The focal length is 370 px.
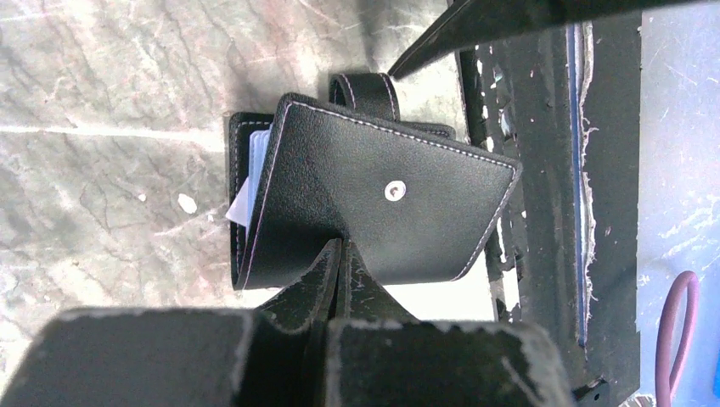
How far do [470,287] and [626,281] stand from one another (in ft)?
0.470

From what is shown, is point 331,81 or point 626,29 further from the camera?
point 626,29

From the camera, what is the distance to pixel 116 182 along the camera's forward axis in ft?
0.431

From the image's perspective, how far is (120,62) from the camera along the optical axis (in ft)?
0.404

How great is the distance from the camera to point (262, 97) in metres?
0.144

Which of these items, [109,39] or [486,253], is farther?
[486,253]

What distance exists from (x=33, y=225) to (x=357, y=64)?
13.4cm

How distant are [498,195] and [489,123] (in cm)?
4.9

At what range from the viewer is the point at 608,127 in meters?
0.219

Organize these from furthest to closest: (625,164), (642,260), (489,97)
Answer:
(642,260), (625,164), (489,97)

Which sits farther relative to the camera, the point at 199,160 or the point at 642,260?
the point at 642,260

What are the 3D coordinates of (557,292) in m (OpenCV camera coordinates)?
(0.134, 0.058, 0.245)

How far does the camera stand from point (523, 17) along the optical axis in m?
0.078

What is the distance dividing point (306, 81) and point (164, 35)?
0.171 feet

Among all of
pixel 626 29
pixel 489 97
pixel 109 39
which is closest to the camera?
pixel 109 39

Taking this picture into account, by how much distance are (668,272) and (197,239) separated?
0.347 m

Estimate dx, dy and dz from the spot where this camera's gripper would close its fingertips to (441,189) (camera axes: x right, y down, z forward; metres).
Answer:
(0.040, -0.024, 0.001)

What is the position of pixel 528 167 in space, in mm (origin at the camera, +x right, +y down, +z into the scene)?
(96, -22, 207)

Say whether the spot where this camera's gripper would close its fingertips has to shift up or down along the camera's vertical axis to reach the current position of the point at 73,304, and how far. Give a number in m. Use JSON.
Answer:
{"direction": "down", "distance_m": 0.020}

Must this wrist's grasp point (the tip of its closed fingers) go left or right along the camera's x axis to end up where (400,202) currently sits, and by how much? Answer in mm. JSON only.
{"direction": "right", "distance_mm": 23}

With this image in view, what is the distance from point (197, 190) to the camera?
0.143 metres

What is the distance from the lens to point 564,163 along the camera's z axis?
21.7 centimetres

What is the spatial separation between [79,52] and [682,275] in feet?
1.237

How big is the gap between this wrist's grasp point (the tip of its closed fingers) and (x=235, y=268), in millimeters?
47

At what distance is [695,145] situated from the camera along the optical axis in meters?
0.263

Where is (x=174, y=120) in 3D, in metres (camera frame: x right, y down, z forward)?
(-0.068, -0.031, 0.134)

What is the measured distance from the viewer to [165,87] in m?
0.130
